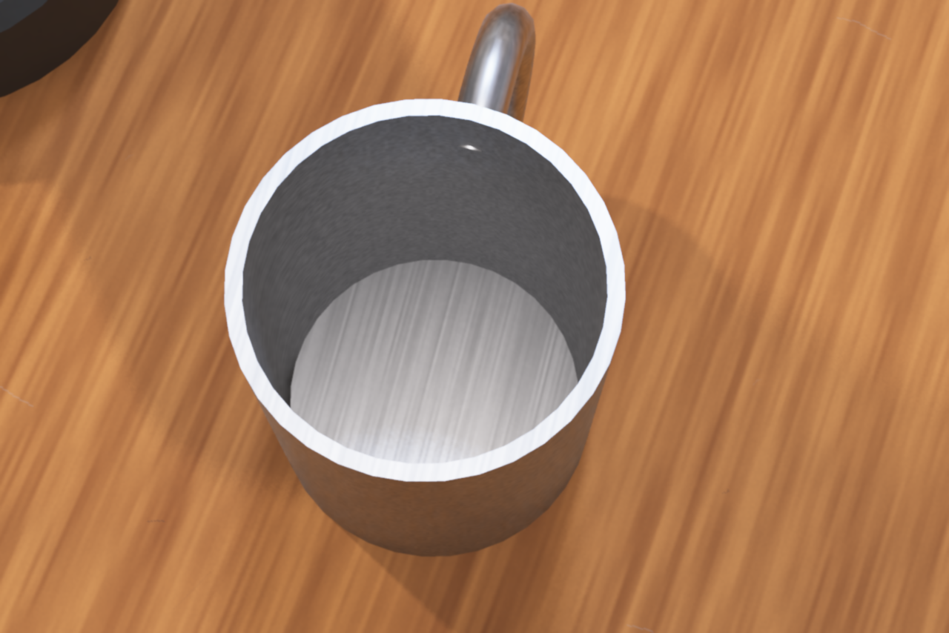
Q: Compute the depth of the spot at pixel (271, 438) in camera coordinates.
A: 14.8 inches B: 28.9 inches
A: A
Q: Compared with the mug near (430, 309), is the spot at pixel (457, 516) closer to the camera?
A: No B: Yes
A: B
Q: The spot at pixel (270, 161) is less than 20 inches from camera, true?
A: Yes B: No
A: A
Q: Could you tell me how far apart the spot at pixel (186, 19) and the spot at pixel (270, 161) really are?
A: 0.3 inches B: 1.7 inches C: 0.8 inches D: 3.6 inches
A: B
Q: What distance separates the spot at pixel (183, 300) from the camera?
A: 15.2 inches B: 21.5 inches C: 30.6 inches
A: A
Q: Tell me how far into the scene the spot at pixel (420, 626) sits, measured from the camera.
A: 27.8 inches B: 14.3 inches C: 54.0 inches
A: B
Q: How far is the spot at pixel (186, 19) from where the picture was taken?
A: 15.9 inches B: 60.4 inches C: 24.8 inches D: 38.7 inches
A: A
